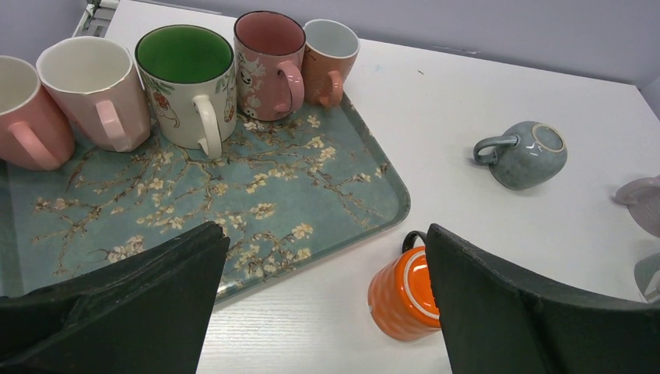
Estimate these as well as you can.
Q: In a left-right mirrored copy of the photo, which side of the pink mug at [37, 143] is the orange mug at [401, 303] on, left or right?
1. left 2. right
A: 1
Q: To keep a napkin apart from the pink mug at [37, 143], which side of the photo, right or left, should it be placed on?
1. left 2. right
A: 2
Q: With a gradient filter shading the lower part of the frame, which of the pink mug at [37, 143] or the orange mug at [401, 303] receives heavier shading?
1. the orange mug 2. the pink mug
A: 1
